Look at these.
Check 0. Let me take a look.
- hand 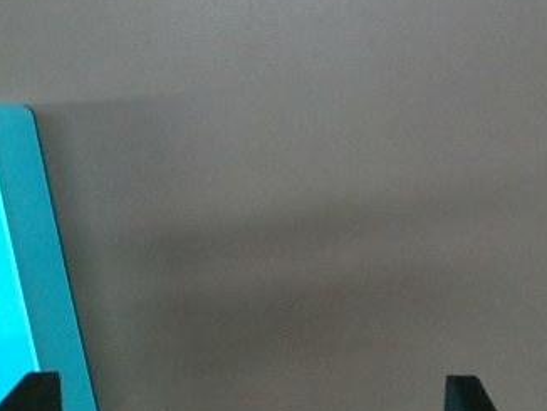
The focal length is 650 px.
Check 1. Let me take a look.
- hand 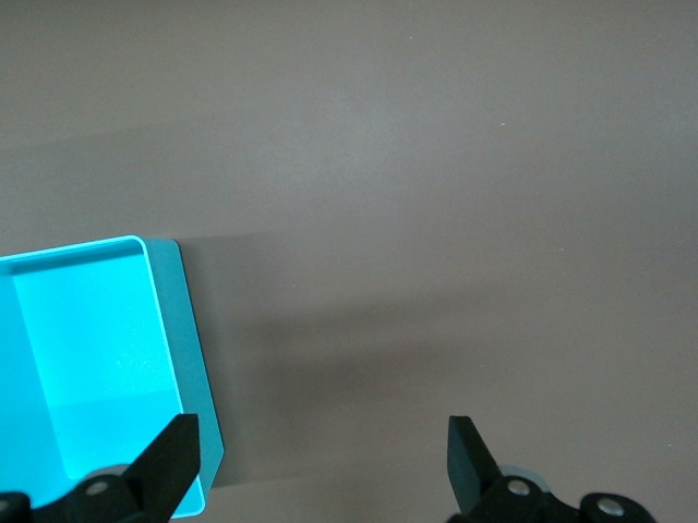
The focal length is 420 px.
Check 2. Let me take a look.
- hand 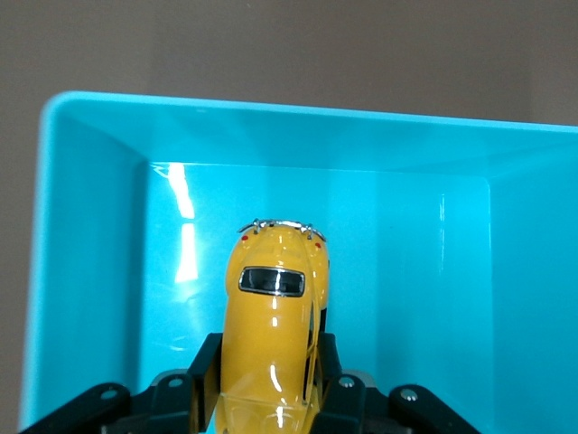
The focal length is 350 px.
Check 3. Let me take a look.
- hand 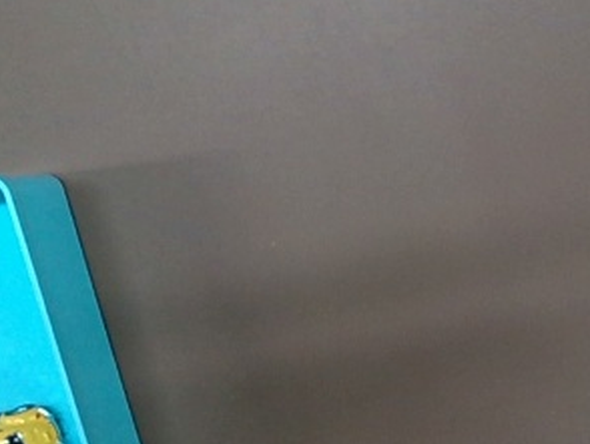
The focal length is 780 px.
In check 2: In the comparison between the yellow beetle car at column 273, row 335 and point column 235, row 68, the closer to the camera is the yellow beetle car at column 273, row 335.
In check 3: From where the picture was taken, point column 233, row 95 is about 54.4 centimetres away.
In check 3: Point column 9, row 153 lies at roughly 56.4 centimetres from the camera.
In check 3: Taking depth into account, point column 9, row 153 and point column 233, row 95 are 16.5 centimetres apart.
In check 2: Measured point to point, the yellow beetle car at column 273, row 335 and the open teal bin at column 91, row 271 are 12.6 centimetres apart.
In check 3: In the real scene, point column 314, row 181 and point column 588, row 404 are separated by 26.2 centimetres, point to point.
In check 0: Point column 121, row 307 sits 57.3 centimetres from the camera.
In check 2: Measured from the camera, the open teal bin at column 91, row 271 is 20.2 centimetres away.
